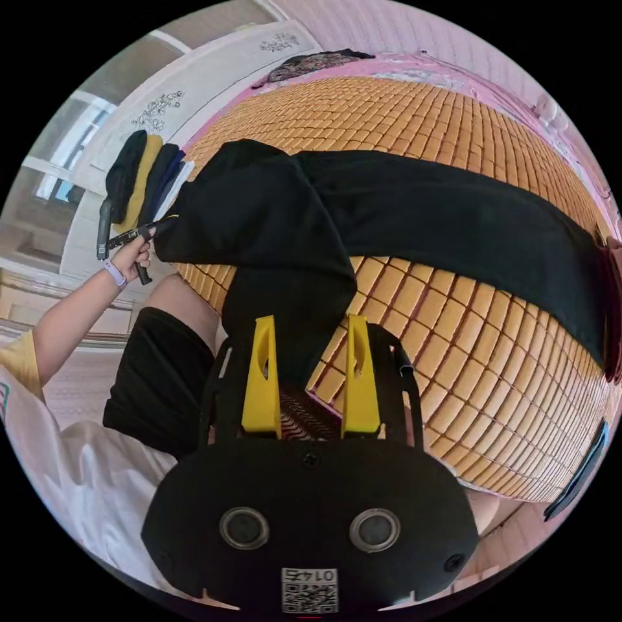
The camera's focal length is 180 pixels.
**How far does the camera sit from pixel [267, 443]?**
Pixel [267, 443] sits about 4.7 centimeters away.

**Could you estimate how far pixel [247, 462] is from the camera?**
That's 4.2 centimeters.

**At what distance from the camera does pixel [293, 463] appear?**
About 4.2 centimeters from the camera.

**Let me know the depth of pixel [363, 456].**
4.3 centimeters, roughly.

**What's the z-distance of pixel [309, 475] from the camera?**
3.9 centimeters or so.

**Find the depth of pixel [309, 472].**
I'd say 4.0 centimeters.

